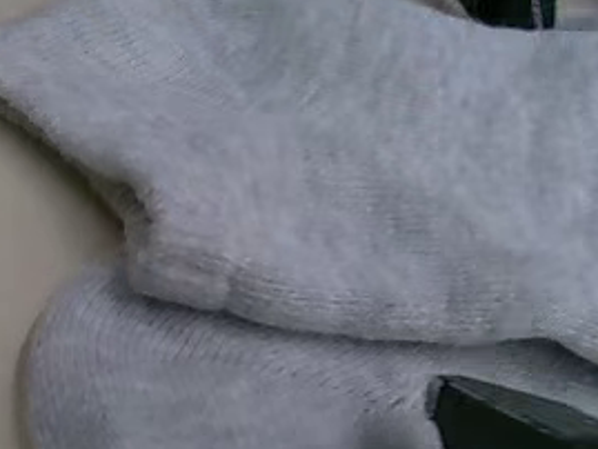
Question: Tell me: pixel 234,23 or pixel 527,301, which is nearer the camera?
a: pixel 527,301
b: pixel 234,23
Answer: a

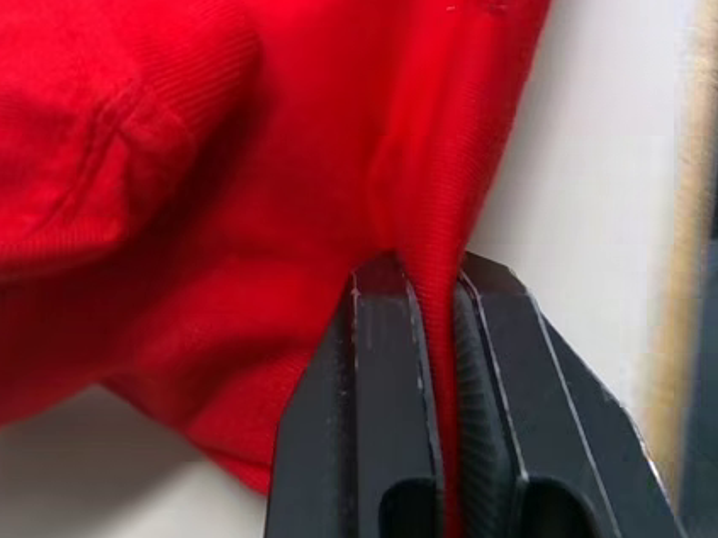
Question: Tell me: pixel 464,44 or pixel 613,403, which is nearer the camera?
a: pixel 464,44
b: pixel 613,403
Answer: b

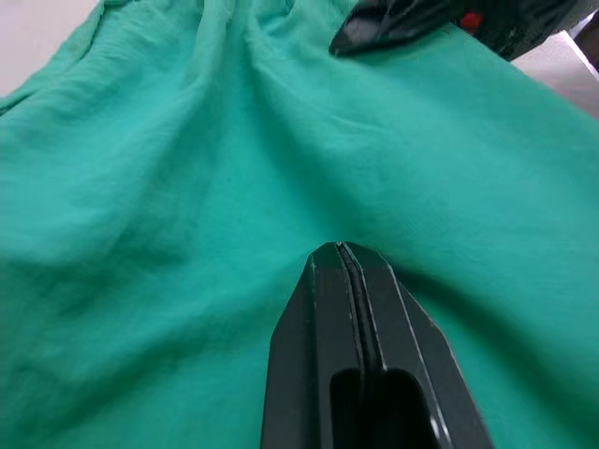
Question: Tell me: pixel 253,253 or pixel 150,325, which is nearer the camera?
a: pixel 253,253
b: pixel 150,325
Answer: b

